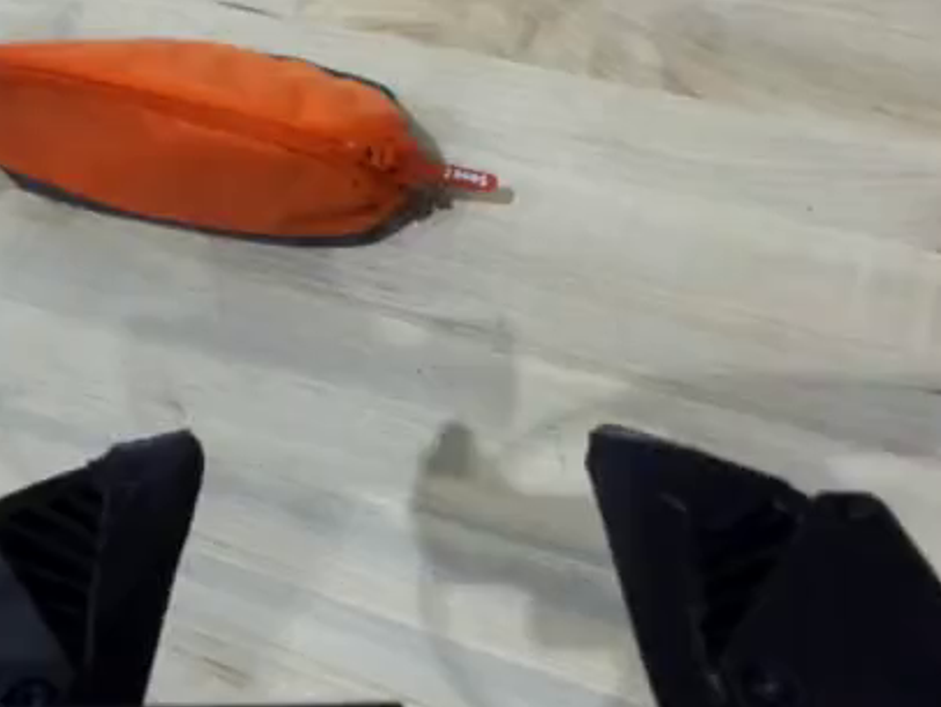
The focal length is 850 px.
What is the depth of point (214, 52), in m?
0.38
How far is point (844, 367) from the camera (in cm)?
38.2
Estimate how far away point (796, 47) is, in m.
0.39
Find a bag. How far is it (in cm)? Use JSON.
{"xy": [184, 130], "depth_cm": 35.4}
